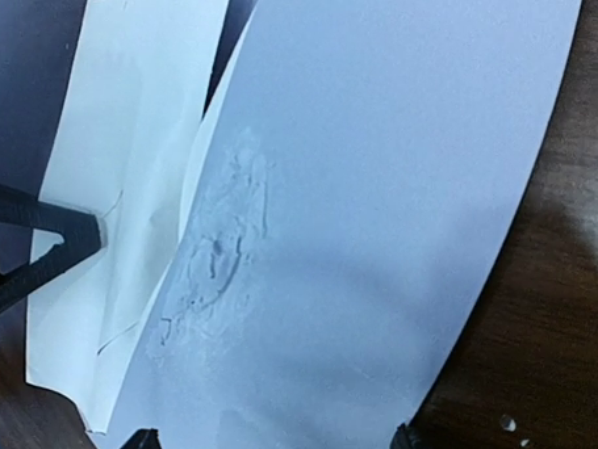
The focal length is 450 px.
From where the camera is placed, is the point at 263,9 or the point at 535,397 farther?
the point at 263,9

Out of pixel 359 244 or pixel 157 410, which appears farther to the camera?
pixel 157 410

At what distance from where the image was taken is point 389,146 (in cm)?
10.5

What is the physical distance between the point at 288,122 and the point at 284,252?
36mm

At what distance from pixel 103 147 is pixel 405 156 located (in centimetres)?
13.1

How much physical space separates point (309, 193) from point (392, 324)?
3.9 centimetres

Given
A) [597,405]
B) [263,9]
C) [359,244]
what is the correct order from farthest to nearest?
[263,9] → [359,244] → [597,405]

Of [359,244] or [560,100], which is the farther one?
[359,244]

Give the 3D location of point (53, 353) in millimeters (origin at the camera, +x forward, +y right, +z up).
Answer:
(184, -116, -62)

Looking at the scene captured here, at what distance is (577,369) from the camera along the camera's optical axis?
0.08 meters

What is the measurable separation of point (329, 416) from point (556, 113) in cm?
8.9

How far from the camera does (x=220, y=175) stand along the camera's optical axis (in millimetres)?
132

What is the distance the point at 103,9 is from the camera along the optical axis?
178 mm

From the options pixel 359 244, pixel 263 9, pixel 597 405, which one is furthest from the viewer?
pixel 263 9

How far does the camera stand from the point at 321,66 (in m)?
0.12

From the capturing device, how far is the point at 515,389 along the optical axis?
0.08m

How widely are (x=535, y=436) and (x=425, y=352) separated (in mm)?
32

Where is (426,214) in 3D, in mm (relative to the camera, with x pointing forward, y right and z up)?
(99, 29, 2)

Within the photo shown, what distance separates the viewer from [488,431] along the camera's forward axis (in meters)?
0.09

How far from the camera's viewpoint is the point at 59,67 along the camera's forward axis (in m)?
0.23

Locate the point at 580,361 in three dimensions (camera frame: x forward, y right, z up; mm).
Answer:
(76, 58, -28)

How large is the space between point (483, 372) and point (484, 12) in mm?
84

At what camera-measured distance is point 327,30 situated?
0.387ft
